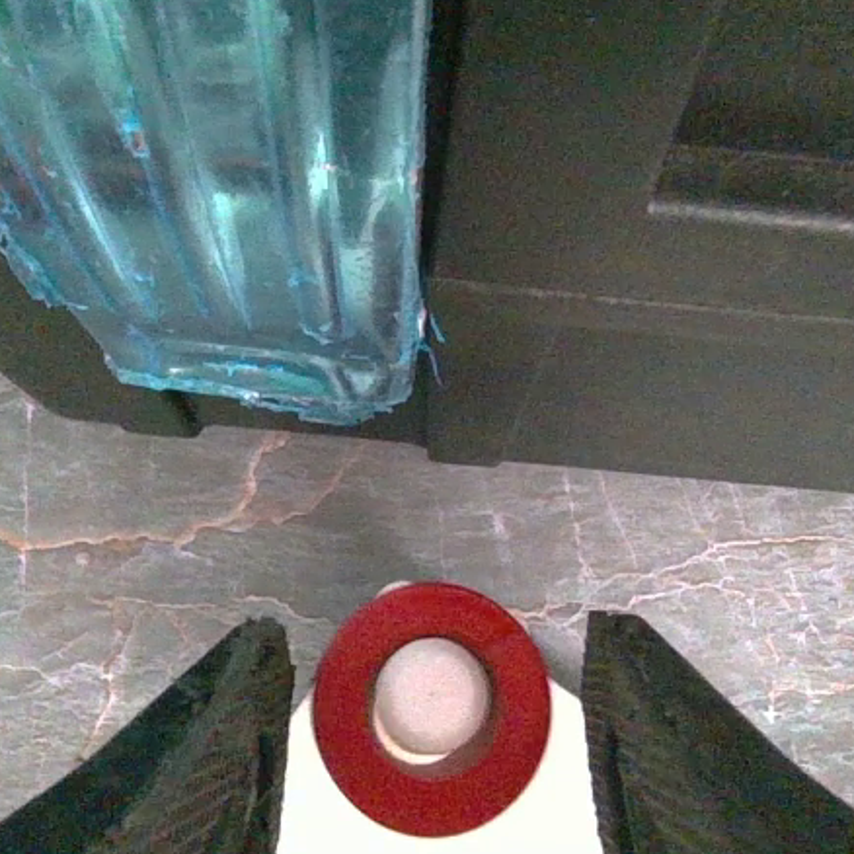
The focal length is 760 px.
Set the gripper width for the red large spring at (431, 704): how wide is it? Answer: 28 millimetres or so.
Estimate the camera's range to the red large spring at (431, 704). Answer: About 92 millimetres.
